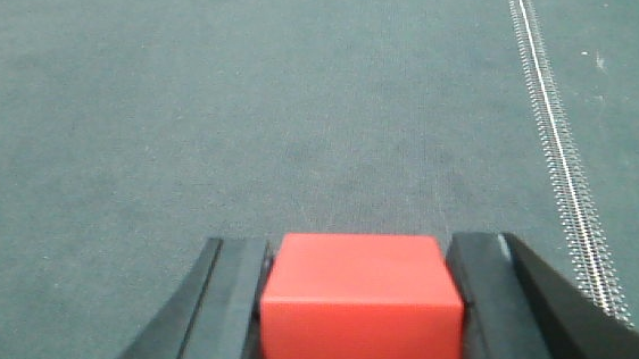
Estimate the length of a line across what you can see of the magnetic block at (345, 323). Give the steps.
Physical size ≈ 3.1 cm
Edge pixels: (262, 323), (461, 323)
Size in the image = 461 - 262 = 199 px
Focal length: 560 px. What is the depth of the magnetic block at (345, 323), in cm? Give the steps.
Distance from the camera = focal length * physical size / size in the image = 560 * 3.1 / 199 = 8.7 cm
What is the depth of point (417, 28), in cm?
66.4
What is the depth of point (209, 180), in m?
0.480
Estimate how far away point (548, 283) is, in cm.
9.0
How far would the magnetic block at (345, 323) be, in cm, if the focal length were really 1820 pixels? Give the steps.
Distance from the camera = focal length * physical size / size in the image = 1820 * 3.1 / 199 = 28.4 cm
